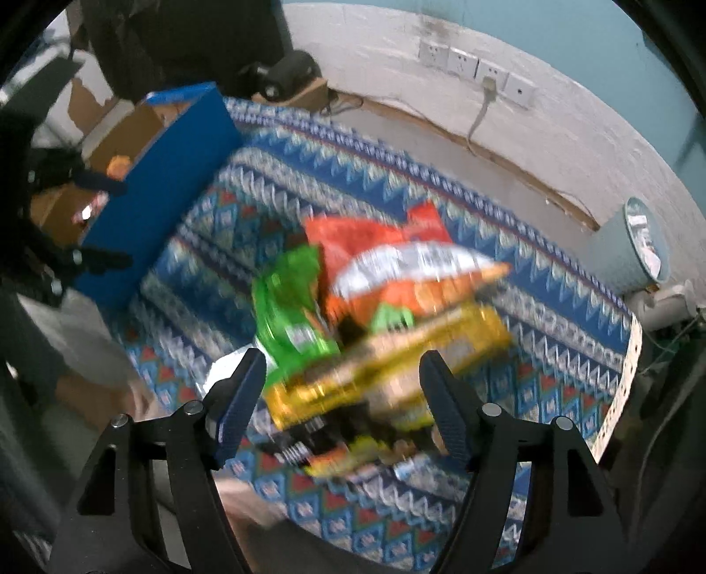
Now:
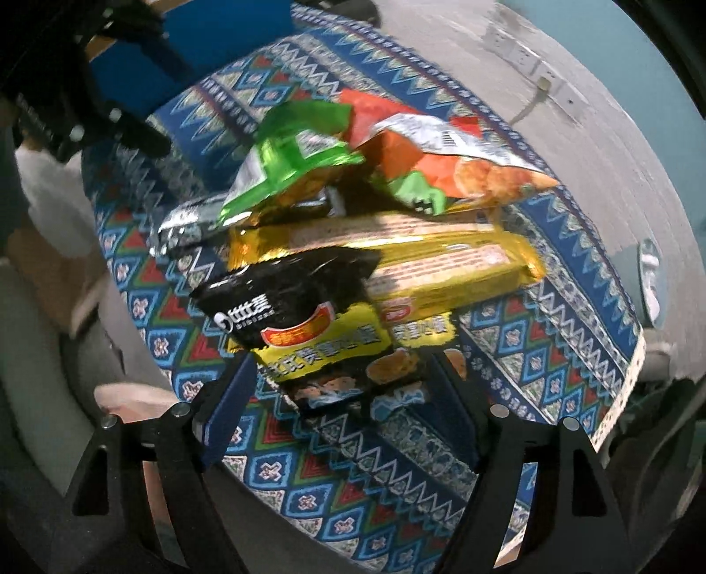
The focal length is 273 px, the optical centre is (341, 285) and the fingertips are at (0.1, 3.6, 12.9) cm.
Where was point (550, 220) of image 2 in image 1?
[519, 270]
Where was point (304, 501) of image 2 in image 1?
[366, 540]
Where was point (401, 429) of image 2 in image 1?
[425, 475]
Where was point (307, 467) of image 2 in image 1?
[362, 518]
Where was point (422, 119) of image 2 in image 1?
[379, 255]
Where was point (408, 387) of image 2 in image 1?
[416, 455]
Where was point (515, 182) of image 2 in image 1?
[467, 285]
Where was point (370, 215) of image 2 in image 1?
[358, 342]
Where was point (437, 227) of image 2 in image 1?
[414, 333]
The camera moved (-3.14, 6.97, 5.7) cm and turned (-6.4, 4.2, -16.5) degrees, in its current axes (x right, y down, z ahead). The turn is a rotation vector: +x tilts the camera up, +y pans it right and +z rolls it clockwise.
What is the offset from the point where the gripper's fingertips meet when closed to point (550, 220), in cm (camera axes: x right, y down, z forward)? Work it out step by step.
Match in image 1: (519, 270)
Lens distortion: too large to triangulate
Depth ≈ 20.5 cm
Right of the camera ≈ 20.7 cm
Down from the camera ≈ -6.5 cm
Offset = (right, down, depth) − fingertips = (20.7, -6.5, 20.5) − (0.1, 3.6, 12.9) = (20.6, -10.1, 7.6) cm
Is that point where the fingertips would close? no
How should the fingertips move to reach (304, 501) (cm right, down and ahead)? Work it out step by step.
Match in image 1: (366, 540)
Lens distortion: too large to triangulate
Depth ≈ 14.0 cm
Right of the camera ≈ -2.5 cm
Down from the camera ≈ 14.6 cm
Offset = (right, down, depth) − fingertips = (-2.5, 14.6, 14.0) − (0.1, 3.6, 12.9) = (-2.6, 11.0, 1.1) cm
Is that point where the fingertips would close? no
